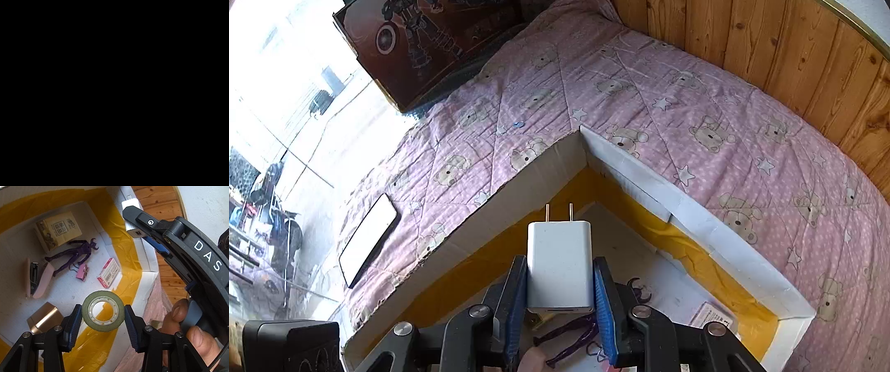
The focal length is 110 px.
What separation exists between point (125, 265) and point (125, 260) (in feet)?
0.051

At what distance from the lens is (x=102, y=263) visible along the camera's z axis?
270mm

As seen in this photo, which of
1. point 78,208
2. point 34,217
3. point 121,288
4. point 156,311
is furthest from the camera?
point 156,311

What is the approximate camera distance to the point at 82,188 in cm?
11.7

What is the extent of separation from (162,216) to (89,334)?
22.63 inches

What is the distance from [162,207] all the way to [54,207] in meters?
0.498

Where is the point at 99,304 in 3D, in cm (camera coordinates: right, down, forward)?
(-3.5, 5.8, 25.0)

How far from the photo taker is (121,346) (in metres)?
0.152

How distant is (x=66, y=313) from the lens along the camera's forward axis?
192mm

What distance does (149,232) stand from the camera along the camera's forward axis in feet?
0.305

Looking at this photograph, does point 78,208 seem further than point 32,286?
Yes

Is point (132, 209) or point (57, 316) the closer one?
point (132, 209)

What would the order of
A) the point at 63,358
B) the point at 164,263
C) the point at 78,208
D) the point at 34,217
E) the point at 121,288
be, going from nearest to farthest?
the point at 34,217 → the point at 63,358 → the point at 78,208 → the point at 121,288 → the point at 164,263

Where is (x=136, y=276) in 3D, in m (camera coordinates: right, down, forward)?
(0.055, -0.005, 0.273)

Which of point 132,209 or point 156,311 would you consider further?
point 156,311

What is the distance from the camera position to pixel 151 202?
0.426 meters

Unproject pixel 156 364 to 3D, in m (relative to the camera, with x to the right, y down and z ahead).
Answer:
(0.026, 0.048, 0.045)

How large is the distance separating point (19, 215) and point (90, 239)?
172 mm

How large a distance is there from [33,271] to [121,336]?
172 millimetres

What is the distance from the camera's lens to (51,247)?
14.3cm

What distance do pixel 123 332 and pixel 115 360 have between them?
0.169 ft

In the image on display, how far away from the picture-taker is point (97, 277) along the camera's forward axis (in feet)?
0.829

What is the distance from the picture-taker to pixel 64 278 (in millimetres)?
189
